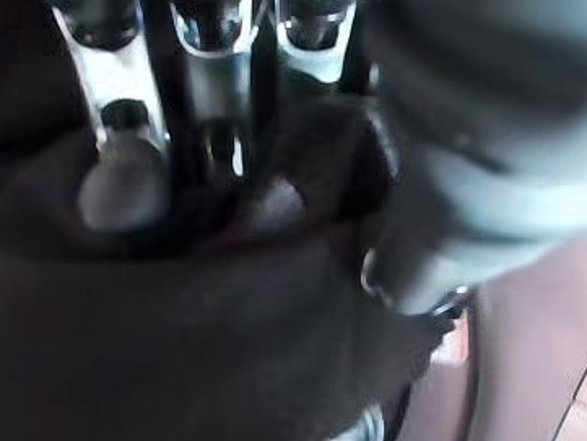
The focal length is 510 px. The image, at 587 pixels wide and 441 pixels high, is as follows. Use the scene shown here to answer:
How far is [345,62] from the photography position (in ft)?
0.42

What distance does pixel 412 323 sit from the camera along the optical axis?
0.11 metres

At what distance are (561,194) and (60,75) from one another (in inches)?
4.61

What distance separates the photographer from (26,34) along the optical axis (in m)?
0.13

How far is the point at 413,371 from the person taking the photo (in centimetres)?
10.8

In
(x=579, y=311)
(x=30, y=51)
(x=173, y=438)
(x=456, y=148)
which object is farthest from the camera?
(x=579, y=311)

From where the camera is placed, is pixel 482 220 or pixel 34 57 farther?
pixel 34 57

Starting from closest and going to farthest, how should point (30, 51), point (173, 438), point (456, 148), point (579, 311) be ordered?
point (456, 148) < point (173, 438) < point (30, 51) < point (579, 311)

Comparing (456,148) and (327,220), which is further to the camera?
(327,220)

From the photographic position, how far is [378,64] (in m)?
0.07

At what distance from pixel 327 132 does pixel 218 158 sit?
2.8cm

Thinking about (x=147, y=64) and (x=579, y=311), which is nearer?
(x=147, y=64)

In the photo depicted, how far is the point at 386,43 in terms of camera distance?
63 mm

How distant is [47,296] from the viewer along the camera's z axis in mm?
96

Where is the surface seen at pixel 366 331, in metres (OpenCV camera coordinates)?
(0.015, 0.023, 0.105)

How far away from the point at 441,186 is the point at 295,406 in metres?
0.05

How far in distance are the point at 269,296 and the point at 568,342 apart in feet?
0.89

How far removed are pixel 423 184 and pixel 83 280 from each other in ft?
0.22

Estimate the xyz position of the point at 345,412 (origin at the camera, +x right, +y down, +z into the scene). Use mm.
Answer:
(11, 39, 101)

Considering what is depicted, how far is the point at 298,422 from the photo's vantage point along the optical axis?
0.321 ft

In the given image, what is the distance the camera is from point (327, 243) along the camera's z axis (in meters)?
0.10

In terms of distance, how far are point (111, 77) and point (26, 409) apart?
0.225ft

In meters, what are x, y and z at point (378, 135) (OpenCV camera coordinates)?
(0.017, -0.017, 0.112)
